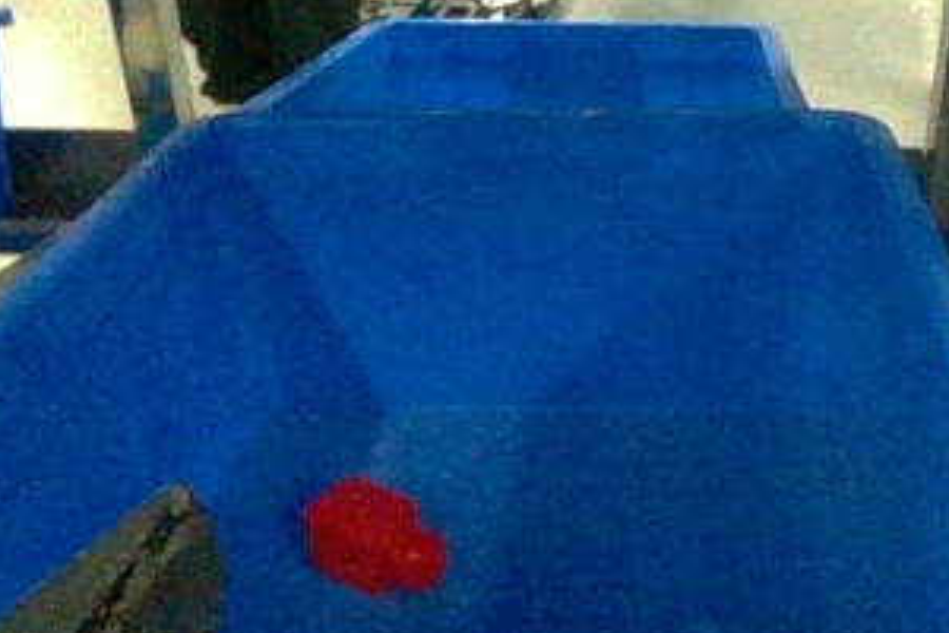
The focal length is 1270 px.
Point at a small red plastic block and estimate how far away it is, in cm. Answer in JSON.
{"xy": [365, 539], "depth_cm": 53.6}
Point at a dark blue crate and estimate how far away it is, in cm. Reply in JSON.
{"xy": [403, 64], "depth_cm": 104.9}
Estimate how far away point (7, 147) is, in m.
1.120
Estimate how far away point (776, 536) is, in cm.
57.6
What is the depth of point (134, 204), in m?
0.527
